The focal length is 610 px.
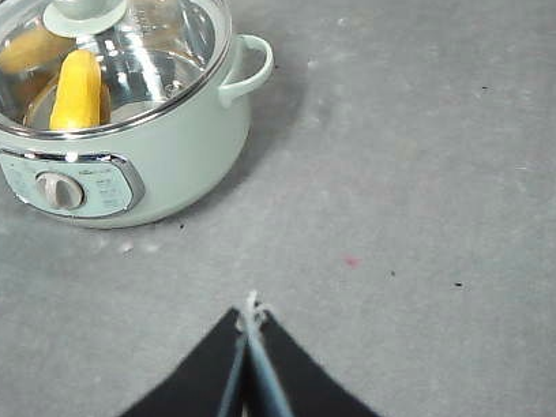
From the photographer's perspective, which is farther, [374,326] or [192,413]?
[374,326]

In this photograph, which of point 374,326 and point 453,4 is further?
point 453,4

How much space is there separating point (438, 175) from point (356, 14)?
260 millimetres

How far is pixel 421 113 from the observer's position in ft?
2.065

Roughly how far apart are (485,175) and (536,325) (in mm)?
152

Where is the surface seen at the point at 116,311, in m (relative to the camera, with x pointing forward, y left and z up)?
(0.516, 0.137, -0.087)

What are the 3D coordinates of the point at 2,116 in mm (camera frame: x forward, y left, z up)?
(489, 223, 74)

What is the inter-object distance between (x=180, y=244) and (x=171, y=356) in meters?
0.107

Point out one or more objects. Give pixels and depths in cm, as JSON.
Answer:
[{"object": "yellow-orange corn", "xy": [79, 91], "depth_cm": 55.5}, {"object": "lid", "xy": [149, 33], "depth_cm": 58.8}, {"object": "pot", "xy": [175, 165], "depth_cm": 50.5}]

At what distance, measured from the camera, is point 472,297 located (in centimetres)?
50.2

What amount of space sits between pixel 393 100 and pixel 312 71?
9.7 centimetres

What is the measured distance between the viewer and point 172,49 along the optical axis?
23.59 inches

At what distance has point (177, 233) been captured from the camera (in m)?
0.560

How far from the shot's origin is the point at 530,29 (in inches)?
27.34

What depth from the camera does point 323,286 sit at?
0.516 meters

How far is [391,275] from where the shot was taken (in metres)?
0.518

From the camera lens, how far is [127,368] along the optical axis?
484 millimetres

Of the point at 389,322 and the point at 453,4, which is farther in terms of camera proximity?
the point at 453,4
